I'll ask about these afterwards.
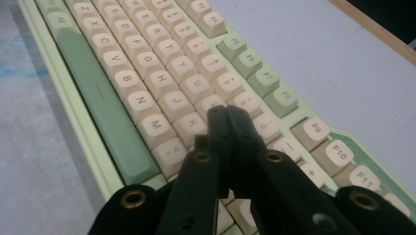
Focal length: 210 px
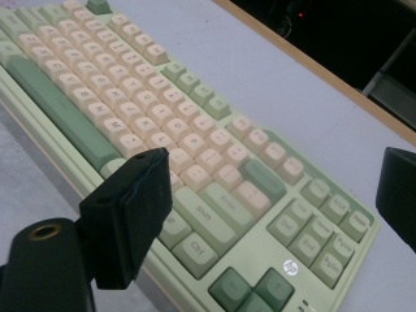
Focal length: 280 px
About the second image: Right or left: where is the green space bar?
left
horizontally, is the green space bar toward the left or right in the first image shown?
left
